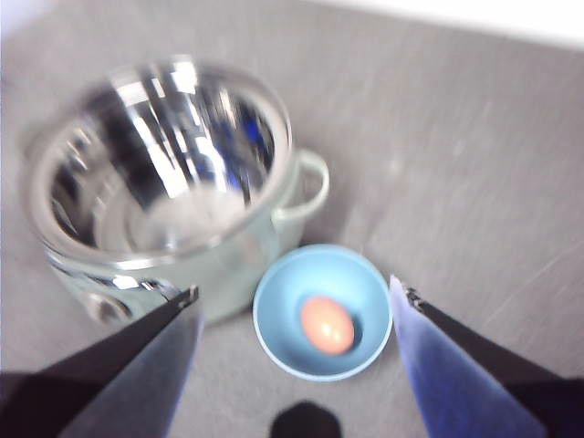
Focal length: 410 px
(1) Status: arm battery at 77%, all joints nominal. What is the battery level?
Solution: 77%
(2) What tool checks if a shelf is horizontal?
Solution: A spirit level
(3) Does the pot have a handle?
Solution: Yes, the pot has a handle on its side.
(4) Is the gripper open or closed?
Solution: It is open.
(5) How far left/right must the TCP travel to sit in line with the plate at 275,315?
Solution: Left 2.2 cm.
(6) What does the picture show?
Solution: A gripper is near a light blue dish holding an orange-brown, egg-shaped object, beside a shiny metal pot on a grey surface.
(7) Along the approach axis only, how far from the fingertips to the reddish-brown egg at 328,325?
Solution: 18.8 cm.
(8) What's the approach-axis offset to the plate at 275,315 from the fingertips?
Solution: 20.5 cm.
(9) What's the sideways correction so the jaws line up with the reddish-brown egg at 328,325?
Solution: Right 2.6 cm.
